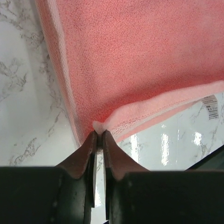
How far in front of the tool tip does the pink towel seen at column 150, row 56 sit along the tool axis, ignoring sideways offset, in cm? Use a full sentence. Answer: The fingertips would come level with the pink towel seen at column 150, row 56 after a forward move of 8.5 cm.
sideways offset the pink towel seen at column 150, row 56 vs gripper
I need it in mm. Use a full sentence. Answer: The arm's lateral step to align the jaws with the pink towel seen at column 150, row 56 is 52 mm to the right.
